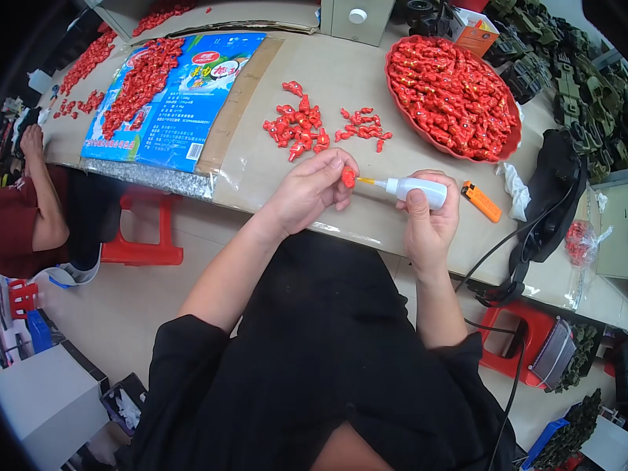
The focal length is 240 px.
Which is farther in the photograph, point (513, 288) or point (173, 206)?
point (173, 206)

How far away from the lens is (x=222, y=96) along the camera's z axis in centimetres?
32.0

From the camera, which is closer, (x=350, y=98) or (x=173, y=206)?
(x=350, y=98)

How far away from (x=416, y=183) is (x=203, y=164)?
290 mm

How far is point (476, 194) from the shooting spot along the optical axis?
28.9cm

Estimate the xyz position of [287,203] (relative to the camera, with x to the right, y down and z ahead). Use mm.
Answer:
(-28, -33, 248)

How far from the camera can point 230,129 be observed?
1.049 ft

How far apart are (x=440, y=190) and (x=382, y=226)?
0.367 ft

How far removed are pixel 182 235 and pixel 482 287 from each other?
48.53 inches

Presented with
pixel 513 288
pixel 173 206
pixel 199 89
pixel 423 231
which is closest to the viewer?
pixel 423 231

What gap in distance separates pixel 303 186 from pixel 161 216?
3.308 ft

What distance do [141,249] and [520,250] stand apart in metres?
1.425

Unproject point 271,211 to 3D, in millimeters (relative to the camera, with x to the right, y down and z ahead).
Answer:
(-46, -26, 259)

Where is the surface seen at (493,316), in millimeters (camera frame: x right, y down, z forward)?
(857, 378, 873)

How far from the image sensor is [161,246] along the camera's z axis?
3.204 feet

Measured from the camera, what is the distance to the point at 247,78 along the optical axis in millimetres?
322

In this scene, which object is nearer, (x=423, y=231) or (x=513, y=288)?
(x=423, y=231)

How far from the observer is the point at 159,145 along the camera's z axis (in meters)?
0.322

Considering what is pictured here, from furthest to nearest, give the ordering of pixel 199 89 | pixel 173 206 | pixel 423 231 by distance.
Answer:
pixel 173 206, pixel 199 89, pixel 423 231

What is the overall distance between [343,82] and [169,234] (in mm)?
1022

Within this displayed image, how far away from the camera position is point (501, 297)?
0.314 metres

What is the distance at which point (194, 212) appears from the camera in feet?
3.548

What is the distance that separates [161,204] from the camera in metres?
0.964
